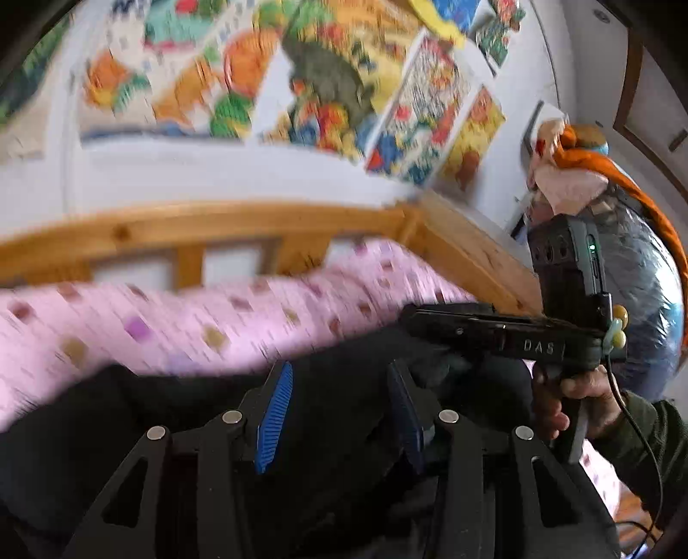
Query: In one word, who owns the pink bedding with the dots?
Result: Unknown
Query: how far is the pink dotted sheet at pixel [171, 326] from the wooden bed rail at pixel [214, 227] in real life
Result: 23.0 cm
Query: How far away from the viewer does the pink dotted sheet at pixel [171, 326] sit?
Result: 15.2 cm
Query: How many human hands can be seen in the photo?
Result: One hand
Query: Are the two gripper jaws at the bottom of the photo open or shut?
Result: The gripper jaws are open, with a gap between them.
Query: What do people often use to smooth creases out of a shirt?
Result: A clothes iron
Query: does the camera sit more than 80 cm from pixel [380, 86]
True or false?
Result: False
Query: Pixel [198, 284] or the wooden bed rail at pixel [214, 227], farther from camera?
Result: Pixel [198, 284]
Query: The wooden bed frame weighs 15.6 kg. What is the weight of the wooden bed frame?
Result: 15.6 kg
